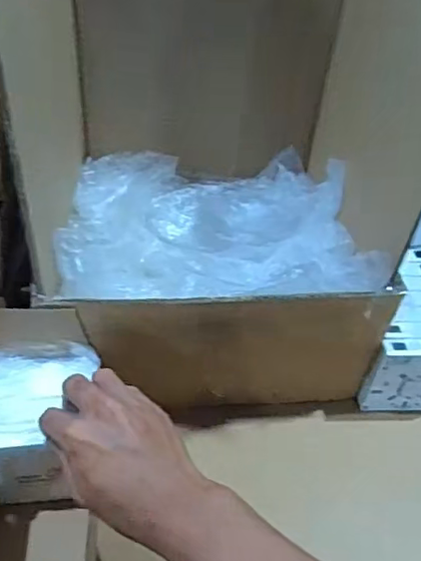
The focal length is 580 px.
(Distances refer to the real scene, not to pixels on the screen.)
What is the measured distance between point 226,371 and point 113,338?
0.12 metres

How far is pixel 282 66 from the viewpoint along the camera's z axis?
67.0 centimetres

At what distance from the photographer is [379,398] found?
1.881 feet

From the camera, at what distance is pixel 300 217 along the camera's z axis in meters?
0.65

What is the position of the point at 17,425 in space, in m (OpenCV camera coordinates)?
(-0.148, 0.111, 0.431)

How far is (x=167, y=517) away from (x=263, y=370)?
246 millimetres

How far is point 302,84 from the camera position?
0.68 m

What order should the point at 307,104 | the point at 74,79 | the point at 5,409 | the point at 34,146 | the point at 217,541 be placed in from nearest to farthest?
the point at 217,541, the point at 5,409, the point at 34,146, the point at 74,79, the point at 307,104

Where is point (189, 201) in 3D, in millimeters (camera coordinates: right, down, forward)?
(-24, -84, 648)

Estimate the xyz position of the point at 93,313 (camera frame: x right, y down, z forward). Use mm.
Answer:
(-96, 28, 473)

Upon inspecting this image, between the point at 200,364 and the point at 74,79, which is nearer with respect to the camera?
the point at 200,364

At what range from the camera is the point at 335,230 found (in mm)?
598

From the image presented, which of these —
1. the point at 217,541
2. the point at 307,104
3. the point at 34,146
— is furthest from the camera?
the point at 307,104

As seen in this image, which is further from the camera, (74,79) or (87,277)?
(74,79)

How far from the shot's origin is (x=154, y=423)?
0.37 meters

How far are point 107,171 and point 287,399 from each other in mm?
322

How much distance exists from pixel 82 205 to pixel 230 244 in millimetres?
163

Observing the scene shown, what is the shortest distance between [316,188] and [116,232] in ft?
0.74

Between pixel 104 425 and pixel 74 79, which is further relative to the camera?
pixel 74 79

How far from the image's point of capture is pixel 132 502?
0.34m

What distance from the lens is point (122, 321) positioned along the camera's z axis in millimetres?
485

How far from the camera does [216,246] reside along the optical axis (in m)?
0.60

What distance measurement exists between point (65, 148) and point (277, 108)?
0.26 metres
